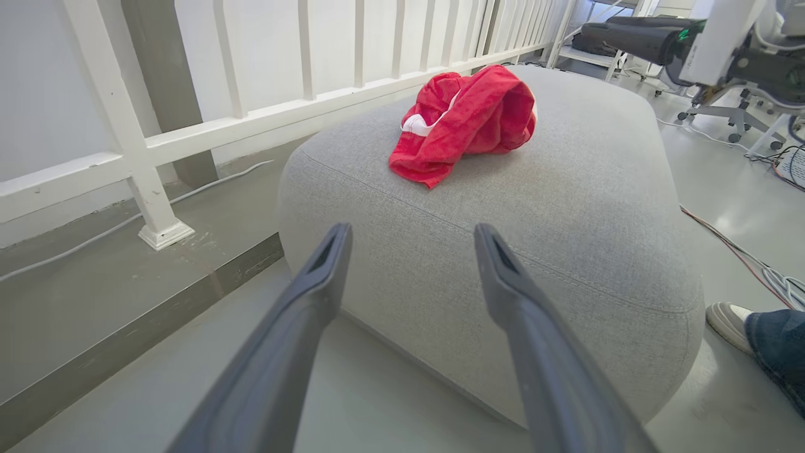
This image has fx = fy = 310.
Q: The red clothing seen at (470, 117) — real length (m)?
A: About 0.169 m.
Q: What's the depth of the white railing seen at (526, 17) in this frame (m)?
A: 2.091 m, roughly.
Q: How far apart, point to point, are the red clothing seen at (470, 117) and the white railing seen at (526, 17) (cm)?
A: roughly 232.2 cm
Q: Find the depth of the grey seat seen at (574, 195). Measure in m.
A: Around 0.351 m.
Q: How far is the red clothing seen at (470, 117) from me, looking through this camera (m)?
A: Close to 0.323 m.
